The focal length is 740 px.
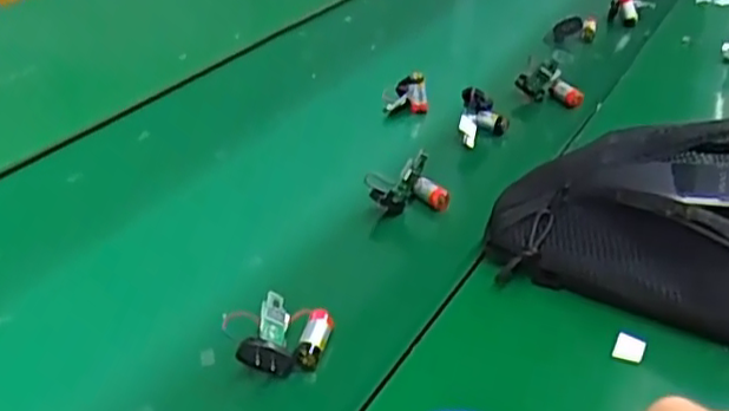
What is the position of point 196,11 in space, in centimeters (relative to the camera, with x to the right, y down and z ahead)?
(-25.9, -29.9, 113.5)

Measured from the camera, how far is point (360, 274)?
0.588 meters

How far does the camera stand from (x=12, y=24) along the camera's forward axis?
1120 mm

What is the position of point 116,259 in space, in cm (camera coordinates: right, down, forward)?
(-18.6, 4.0, 55.1)

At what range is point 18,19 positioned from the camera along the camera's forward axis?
44.10 inches

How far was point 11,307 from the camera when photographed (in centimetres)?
48.8

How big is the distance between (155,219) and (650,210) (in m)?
0.376

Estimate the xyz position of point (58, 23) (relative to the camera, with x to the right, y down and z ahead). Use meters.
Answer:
(-0.473, -0.281, 1.137)

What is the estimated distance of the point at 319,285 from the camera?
595 millimetres

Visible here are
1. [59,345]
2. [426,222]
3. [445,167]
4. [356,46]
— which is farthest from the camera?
[356,46]

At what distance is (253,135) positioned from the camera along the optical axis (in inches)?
27.45

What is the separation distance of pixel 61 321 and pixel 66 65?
785 mm

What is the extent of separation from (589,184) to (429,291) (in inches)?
6.59

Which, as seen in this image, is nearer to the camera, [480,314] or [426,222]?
[480,314]

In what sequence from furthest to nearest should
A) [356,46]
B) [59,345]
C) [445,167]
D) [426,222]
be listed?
[356,46] > [445,167] > [426,222] > [59,345]

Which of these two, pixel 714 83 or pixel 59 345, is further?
pixel 714 83

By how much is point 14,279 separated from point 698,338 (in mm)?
451

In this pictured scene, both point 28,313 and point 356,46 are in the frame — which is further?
point 356,46

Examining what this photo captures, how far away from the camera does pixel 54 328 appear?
47.6 centimetres

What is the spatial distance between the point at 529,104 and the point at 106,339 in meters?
0.469

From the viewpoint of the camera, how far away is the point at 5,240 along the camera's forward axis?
55.2cm

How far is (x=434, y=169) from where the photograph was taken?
737mm

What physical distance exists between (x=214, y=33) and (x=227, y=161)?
555mm
